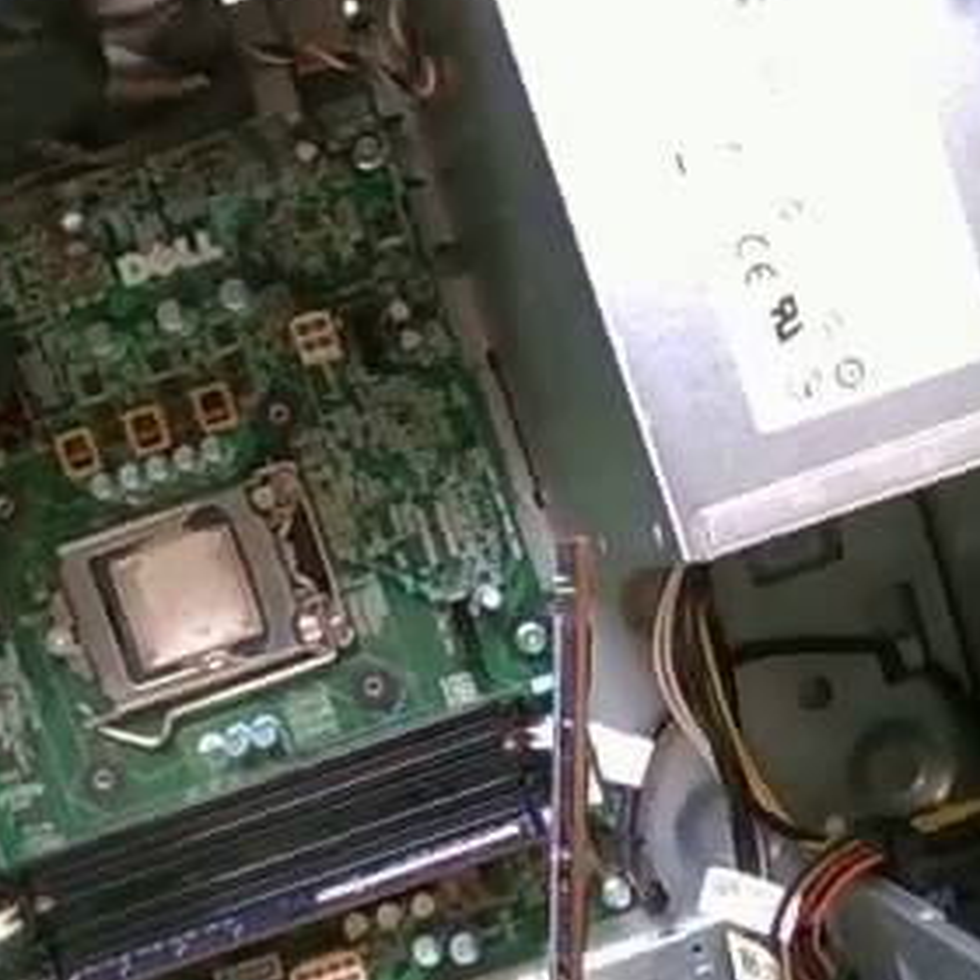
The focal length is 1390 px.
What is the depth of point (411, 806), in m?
0.36
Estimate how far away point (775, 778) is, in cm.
38.3
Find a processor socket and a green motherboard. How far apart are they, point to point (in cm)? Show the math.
Processor socket: pixel (208, 600), depth ≈ 35.6 cm
Green motherboard: pixel (106, 477), depth ≈ 35.0 cm
Gap across the image ≈ 3.9 cm
Depth gap = 35.6 - 35.0 = 0.6 cm
Distance = sqrt(gap across the image^2 + depth gap^2) = sqrt(3.9^2 + 0.6^2) = 3.9 cm
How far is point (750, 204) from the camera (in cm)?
22.0
